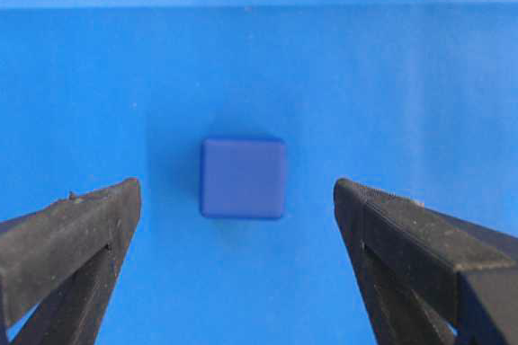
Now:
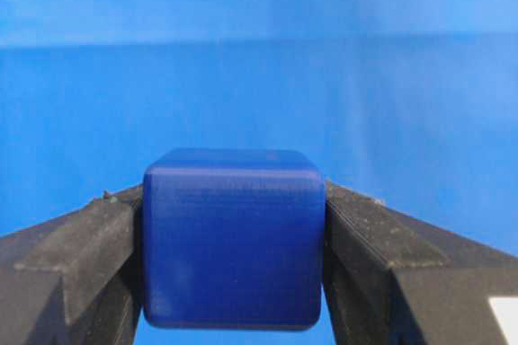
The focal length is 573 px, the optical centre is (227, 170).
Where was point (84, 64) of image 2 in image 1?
[80, 32]
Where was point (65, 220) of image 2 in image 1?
on the gripper
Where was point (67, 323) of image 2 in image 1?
on the gripper
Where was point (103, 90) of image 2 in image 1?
[103, 66]
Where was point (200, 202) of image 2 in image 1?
moved
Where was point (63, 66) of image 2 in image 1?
[53, 35]
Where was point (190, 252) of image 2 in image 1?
moved
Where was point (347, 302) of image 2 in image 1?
on the gripper
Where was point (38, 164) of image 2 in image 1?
[26, 155]
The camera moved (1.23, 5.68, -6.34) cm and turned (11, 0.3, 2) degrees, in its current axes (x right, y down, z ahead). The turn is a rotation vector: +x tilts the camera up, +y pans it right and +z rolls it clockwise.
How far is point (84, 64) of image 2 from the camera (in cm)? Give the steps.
Match in image 1: (80, 32)
Lens distortion: small
Without the rotation = (80, 32) rotated by (-11, -0.3, -2) degrees = (78, 150)
Parallax in y = 150 - 64 = 86 px
Pixels from centre = 150 - 170 = -20 px
Depth = (focal length × move down - pixels from centre × move ahead) / parallax = (573 × 5.68 - (-20) × (-6.34)) / 86 = (3254.64 - 126.8) / 86 = 3127.84 / 86 = 36.4 cm
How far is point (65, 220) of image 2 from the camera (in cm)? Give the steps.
Match in image 1: it moves with the camera, so can't triangulate
Depth ≈ 12.2 cm
